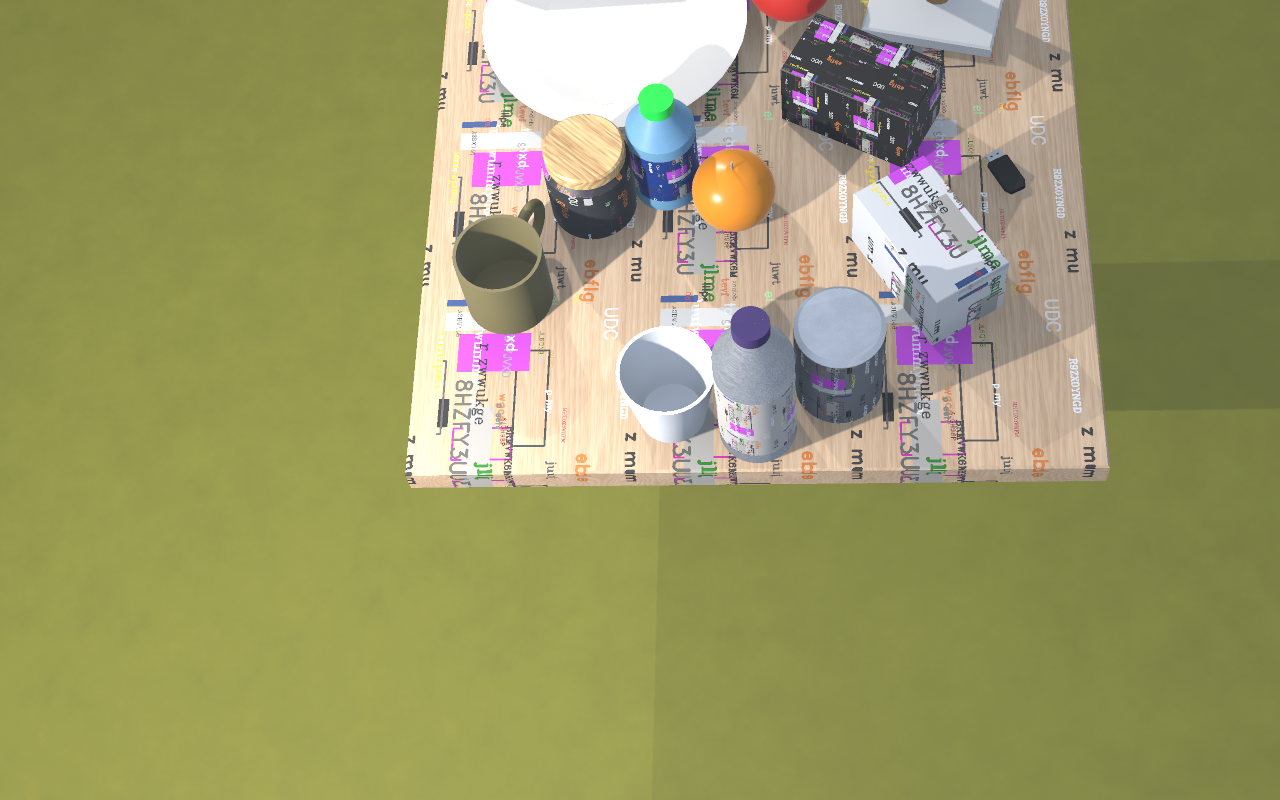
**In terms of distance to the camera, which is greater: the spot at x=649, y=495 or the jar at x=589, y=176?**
It's the spot at x=649, y=495.

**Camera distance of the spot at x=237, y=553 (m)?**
About 2.36 m from the camera.

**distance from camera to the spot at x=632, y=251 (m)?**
Its depth is about 1.65 m.

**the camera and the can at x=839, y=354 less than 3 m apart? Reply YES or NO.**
YES

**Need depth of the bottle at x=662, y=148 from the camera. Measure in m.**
The depth is 1.58 m.

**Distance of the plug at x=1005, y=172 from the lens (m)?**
The plug at x=1005, y=172 sits about 1.65 m away.

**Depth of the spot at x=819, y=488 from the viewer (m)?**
I'd estimate 2.33 m.

